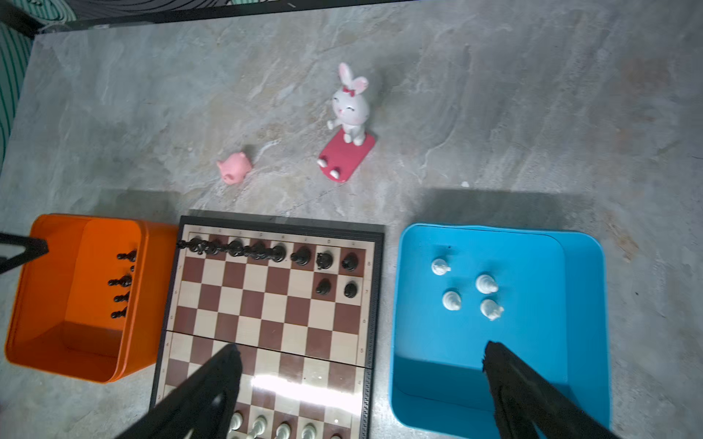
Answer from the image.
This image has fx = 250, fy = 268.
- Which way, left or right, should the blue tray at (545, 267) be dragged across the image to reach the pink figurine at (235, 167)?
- left
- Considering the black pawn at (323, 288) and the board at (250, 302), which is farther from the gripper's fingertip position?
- the board
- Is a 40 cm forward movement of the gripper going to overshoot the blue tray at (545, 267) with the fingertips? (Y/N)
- Y
